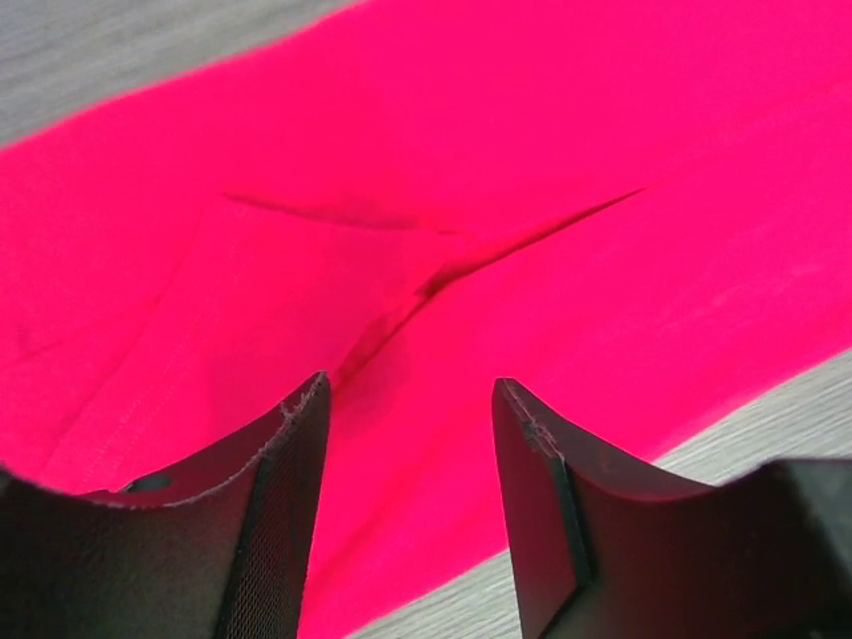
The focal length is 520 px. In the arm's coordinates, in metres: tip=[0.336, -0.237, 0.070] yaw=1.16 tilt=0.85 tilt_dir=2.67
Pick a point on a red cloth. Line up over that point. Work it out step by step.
Red cloth: at (421, 200)
Going straight down, the gripper lands at: (407, 366)
Gap right in the image ≈ 0.004 m
Gap up in the image ≈ 0.063 m
Image right, in the arm's axes = (cos(yaw), sin(yaw)) = (cos(1.16), sin(1.16)) = (0.399, 0.917)
Image up, in the arm's axes = (-sin(yaw), cos(yaw)) = (-0.917, 0.399)
Move = gap right × image right + gap up × image up = 0.004 × (0.399, 0.917) + 0.063 × (-0.917, 0.399) = (-0.056, 0.029) m
New position = tip + move = (0.336, -0.237) + (-0.056, 0.029) = (0.280, -0.208) m
Length of the move = √((-0.056)² + 0.029²) = 0.063 m
Lined up already (within 0.02 m)? 0.063 ≥ 0.02, so no
